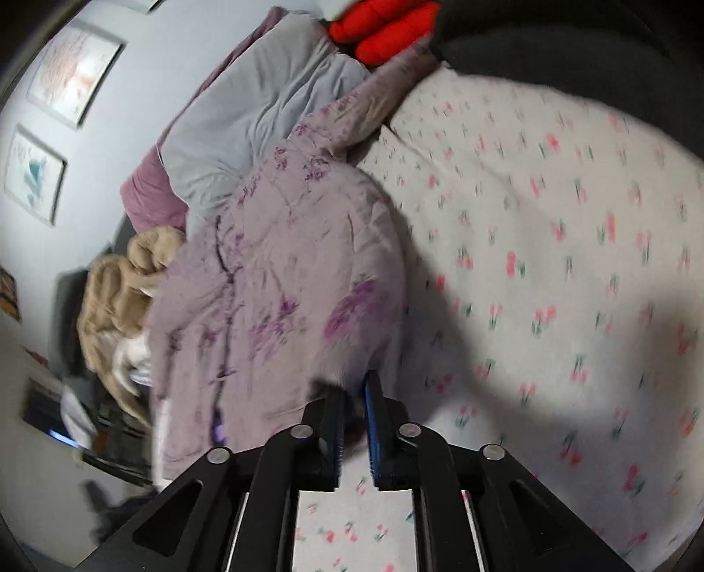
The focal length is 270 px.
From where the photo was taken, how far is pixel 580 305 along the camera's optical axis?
110 mm

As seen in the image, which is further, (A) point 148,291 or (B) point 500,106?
(A) point 148,291

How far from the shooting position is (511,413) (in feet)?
0.38

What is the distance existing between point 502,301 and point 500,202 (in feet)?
0.26

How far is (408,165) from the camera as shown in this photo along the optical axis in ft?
0.91

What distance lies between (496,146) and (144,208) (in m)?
1.28

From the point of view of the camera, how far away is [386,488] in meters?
0.07

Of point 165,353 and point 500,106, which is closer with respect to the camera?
point 500,106

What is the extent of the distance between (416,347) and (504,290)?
0.07 m

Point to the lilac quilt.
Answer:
(273, 281)

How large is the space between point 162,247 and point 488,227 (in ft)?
3.38

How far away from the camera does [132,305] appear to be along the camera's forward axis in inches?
34.57

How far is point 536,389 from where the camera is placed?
0.11m

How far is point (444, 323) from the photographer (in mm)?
175

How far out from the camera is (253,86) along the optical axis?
603 millimetres

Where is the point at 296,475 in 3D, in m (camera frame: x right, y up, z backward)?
(-0.016, -0.048, -0.066)

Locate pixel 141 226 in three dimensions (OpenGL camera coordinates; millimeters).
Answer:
(-983, 375, -927)

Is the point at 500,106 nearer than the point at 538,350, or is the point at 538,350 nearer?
the point at 538,350
